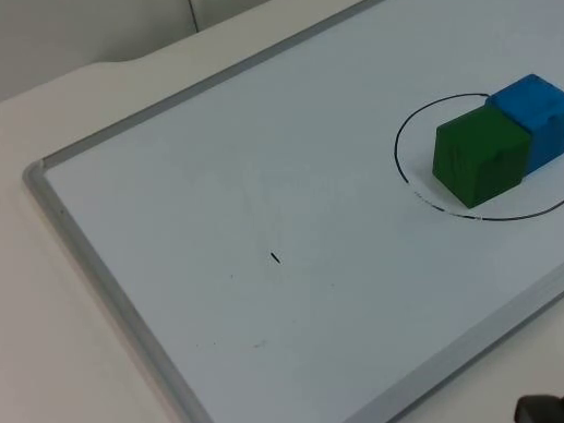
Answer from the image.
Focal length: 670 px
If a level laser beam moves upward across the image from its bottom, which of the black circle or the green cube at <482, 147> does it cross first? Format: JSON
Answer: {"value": "the black circle"}
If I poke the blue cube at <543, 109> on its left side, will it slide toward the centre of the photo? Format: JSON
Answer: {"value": "no"}
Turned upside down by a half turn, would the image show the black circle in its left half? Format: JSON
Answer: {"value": "yes"}
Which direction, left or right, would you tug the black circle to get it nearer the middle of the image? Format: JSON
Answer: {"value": "left"}
